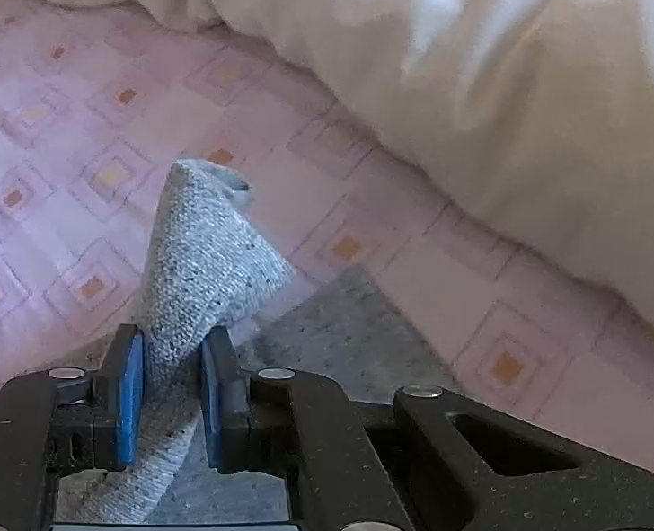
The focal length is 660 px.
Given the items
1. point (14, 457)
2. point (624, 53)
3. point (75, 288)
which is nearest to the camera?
point (14, 457)

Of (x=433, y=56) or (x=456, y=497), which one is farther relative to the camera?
(x=433, y=56)

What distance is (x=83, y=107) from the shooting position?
0.33m

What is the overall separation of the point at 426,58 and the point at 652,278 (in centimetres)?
11.5

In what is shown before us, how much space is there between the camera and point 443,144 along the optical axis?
0.25m

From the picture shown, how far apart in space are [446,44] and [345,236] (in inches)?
3.23

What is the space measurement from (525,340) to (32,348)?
0.587 feet

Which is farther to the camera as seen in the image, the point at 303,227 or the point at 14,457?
the point at 303,227

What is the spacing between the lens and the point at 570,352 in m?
0.22

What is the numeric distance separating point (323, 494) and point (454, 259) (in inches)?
7.33

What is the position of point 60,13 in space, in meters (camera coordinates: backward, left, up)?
(-0.396, 0.169, 0.164)

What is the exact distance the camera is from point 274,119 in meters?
0.30

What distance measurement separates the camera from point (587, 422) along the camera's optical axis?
0.675 feet

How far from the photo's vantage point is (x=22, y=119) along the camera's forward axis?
32.7cm

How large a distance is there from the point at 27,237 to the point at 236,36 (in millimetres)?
156

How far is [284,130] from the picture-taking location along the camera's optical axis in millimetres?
299

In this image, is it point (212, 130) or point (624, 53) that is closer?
point (624, 53)

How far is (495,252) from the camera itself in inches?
9.70

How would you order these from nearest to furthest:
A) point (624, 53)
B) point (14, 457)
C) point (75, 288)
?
point (14, 457), point (624, 53), point (75, 288)

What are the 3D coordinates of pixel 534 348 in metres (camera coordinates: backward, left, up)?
(-0.224, -0.071, -0.028)

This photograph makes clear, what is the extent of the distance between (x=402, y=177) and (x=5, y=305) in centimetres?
16.9

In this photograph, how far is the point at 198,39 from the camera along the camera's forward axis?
13.76 inches

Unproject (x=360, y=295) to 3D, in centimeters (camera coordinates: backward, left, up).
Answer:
(-23.9, -1.2, -1.0)
